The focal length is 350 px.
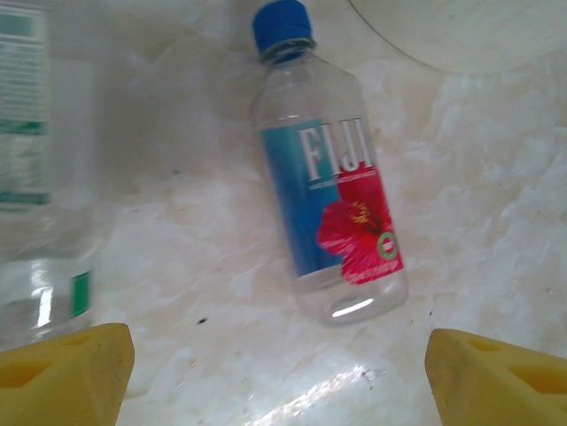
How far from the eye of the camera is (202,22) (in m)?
0.203

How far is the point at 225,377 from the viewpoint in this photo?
0.199m

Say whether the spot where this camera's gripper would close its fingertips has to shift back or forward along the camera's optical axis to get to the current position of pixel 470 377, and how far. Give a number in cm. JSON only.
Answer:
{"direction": "back", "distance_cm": 1.9}

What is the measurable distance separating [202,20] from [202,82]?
0.037m

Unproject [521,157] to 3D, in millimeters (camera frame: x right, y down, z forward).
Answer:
(179, -43, 253)

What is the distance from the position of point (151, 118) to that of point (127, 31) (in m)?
0.050

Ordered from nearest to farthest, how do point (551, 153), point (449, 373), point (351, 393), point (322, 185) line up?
1. point (449, 373)
2. point (322, 185)
3. point (351, 393)
4. point (551, 153)

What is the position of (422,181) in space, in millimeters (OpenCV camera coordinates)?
(97, -23, 233)

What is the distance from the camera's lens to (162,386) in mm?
191

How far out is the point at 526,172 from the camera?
254 millimetres

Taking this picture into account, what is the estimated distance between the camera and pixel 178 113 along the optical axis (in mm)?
198

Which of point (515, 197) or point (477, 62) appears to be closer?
point (477, 62)

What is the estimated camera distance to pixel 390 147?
229mm

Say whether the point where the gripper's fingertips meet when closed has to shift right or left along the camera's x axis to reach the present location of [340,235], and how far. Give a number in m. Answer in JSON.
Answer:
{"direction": "right", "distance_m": 0.027}

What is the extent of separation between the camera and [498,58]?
21.6cm

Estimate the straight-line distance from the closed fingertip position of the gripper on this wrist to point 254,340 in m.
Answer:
0.118

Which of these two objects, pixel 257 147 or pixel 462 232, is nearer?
pixel 257 147

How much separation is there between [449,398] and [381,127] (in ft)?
0.586

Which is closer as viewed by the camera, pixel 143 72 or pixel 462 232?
pixel 143 72

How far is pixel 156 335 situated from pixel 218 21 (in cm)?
18.4

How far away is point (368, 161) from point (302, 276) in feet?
0.214

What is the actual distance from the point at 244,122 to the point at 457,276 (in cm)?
17.5

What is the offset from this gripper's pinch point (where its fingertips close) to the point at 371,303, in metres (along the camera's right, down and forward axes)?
(0.043, 0.006, 0.068)

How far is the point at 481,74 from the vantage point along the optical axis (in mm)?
242

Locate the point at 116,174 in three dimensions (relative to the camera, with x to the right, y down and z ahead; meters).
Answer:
(-0.088, -0.023, 0.190)

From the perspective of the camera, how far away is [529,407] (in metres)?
0.058

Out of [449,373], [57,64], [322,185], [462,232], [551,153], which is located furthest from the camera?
[551,153]
